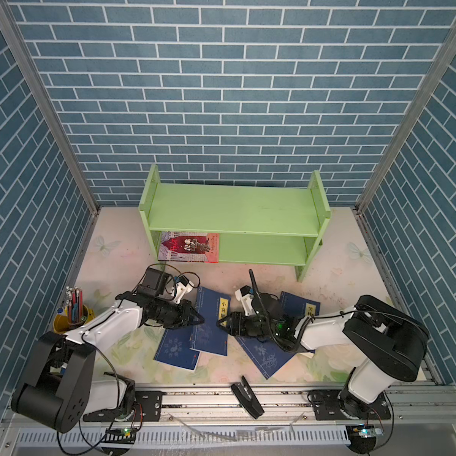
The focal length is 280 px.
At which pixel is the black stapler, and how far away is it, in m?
(244, 394), 0.760 m
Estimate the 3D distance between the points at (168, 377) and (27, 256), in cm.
55.2
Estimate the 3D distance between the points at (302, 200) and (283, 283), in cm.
31.0
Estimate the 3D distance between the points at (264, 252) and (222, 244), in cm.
14.4
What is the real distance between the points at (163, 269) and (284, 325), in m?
0.504
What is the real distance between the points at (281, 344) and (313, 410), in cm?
23.2
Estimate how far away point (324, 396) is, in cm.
76.3
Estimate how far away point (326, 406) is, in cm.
74.9
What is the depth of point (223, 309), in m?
0.898
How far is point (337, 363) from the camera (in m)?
0.831
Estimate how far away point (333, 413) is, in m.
0.741
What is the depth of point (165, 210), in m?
0.852
